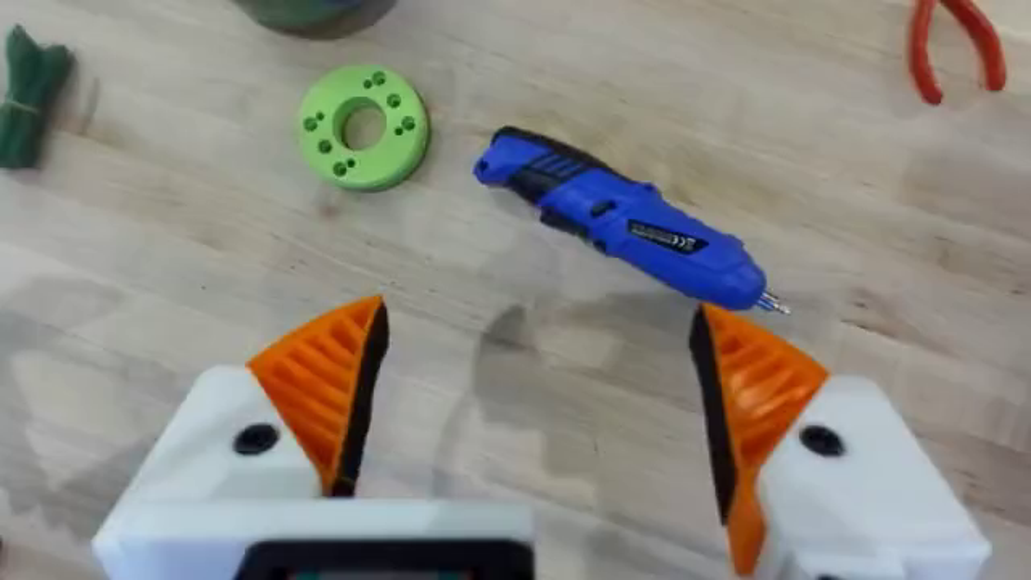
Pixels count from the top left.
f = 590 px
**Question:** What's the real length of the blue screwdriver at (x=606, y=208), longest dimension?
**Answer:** roughly 19.8 cm

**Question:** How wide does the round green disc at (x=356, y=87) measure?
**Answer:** roughly 9.1 cm

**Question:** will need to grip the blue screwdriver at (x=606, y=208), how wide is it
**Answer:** roughly 5.1 cm

